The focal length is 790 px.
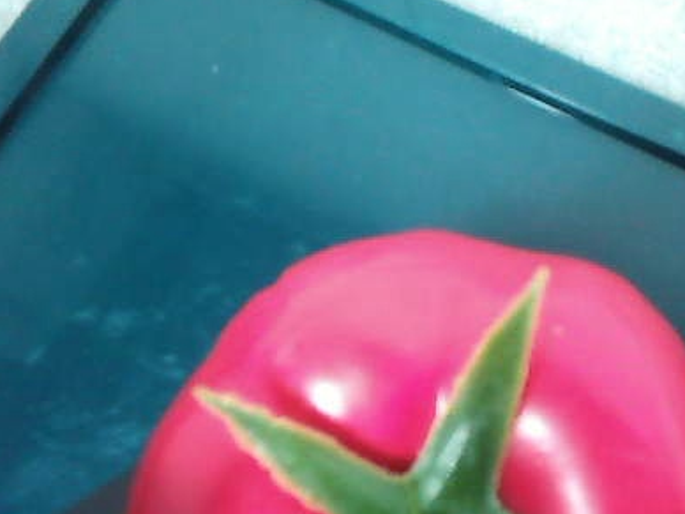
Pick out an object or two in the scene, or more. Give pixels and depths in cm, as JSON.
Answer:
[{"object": "dark tray", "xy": [120, 191], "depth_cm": 17.1}, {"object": "tomato", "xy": [436, 453], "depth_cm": 7.0}]

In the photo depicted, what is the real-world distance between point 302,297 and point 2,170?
116 mm

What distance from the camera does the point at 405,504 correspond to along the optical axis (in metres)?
0.07

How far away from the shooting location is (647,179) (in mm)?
152

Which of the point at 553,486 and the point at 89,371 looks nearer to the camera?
the point at 553,486

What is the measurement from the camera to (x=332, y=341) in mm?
78

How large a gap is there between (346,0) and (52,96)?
67 mm

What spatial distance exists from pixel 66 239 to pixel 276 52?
5.8cm

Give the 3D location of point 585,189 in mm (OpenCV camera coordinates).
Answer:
(48, -13, 154)

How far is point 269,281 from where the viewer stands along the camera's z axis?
6.29 inches

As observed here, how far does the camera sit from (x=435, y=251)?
0.276ft

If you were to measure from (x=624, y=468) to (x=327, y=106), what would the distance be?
114mm

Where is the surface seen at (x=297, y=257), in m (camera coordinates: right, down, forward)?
(-0.009, 0.000, 0.160)

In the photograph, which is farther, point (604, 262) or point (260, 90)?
point (260, 90)

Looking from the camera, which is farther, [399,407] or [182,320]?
[182,320]

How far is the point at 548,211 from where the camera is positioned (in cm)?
15.4

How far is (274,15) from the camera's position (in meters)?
0.18

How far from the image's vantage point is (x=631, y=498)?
0.07 metres
